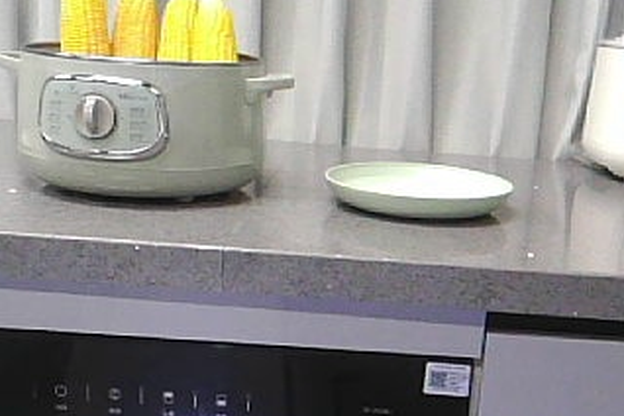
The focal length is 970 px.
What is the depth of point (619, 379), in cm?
86.3
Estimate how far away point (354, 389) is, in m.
0.876
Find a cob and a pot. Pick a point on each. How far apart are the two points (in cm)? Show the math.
Cob: pixel (136, 4), depth ≈ 105.4 cm
Pot: pixel (110, 126), depth ≈ 89.5 cm
Gap across the image ≈ 16.2 cm
Depth gap = 105.4 − 89.5 = 15.9 cm
Straight-line distance = √(gap across the image² + depth gap²) = √(16.2² + 15.9²) = 22.7 cm
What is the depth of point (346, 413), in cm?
88.3
